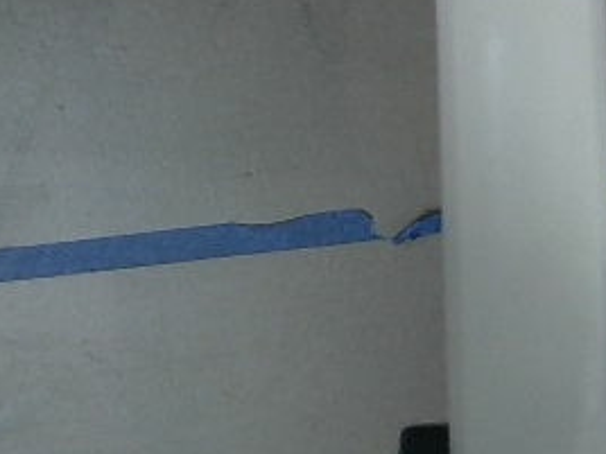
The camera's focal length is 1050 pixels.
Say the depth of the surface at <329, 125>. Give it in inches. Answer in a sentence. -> The surface at <329, 125> is at a depth of 11.1 inches.
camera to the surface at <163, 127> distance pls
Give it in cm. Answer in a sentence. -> From where the picture was taken, the surface at <163, 127> is about 29.0 centimeters away.
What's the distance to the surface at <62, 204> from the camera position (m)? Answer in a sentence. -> From where the picture was taken, the surface at <62, 204> is about 0.303 meters away.
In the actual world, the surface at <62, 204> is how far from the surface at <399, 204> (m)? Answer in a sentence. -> Measured point to point, the surface at <62, 204> and the surface at <399, 204> are 0.093 meters apart.
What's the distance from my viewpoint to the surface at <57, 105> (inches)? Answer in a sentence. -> Measured from the camera, the surface at <57, 105> is 11.5 inches away.
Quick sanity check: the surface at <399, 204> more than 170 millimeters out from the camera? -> Yes.
